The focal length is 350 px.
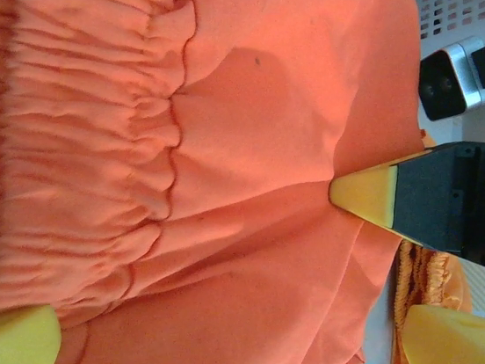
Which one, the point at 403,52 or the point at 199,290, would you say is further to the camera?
the point at 403,52

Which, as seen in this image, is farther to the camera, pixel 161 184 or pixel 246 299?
pixel 246 299

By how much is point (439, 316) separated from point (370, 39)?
16.0 cm

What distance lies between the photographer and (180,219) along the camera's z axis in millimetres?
111

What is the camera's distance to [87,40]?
84mm

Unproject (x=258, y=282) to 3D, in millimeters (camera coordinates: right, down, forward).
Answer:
(6, 41, 139)

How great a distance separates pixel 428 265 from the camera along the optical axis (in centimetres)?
37.3

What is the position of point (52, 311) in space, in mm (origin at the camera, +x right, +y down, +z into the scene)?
(-50, 35, 88)

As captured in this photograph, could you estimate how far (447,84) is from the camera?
0.217 metres

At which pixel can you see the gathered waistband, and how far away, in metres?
[83, 157], 0.085 metres

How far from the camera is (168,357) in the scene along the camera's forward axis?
10.6 cm

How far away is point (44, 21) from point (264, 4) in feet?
0.242

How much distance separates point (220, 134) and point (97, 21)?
1.99 inches

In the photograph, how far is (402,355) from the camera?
388 millimetres

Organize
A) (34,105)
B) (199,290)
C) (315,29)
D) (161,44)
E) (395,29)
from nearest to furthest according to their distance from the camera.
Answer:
(34,105)
(161,44)
(199,290)
(315,29)
(395,29)

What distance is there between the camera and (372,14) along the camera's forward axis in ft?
0.621

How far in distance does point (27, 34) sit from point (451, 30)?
0.415 metres

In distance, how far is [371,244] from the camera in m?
0.216
